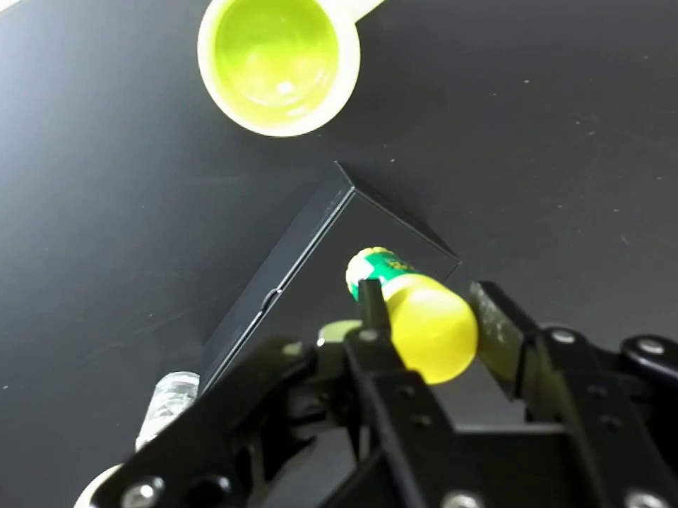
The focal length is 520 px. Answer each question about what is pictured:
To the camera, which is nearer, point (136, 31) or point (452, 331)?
point (452, 331)

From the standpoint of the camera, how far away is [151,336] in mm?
439

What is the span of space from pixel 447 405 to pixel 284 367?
1.469 ft

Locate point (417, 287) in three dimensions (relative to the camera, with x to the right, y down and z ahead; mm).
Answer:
(25, 11, 165)

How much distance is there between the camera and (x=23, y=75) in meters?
0.351

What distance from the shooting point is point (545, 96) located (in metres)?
0.412

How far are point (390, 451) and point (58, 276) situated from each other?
39.7 centimetres

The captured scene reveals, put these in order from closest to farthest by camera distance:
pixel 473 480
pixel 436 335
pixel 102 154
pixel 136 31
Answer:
pixel 473 480
pixel 436 335
pixel 136 31
pixel 102 154

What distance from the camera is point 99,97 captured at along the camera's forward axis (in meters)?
0.362

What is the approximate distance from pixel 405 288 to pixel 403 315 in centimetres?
1.1

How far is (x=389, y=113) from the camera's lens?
0.397m

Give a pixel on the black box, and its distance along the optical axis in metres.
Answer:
(314, 292), 0.359 metres

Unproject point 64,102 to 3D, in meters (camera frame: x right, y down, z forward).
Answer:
(-0.190, -0.105, 0.361)

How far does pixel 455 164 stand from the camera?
0.422 metres

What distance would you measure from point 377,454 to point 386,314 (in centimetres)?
5.6

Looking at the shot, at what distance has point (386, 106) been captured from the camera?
395 mm

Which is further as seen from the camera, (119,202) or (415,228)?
(119,202)

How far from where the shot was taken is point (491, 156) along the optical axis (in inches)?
16.72
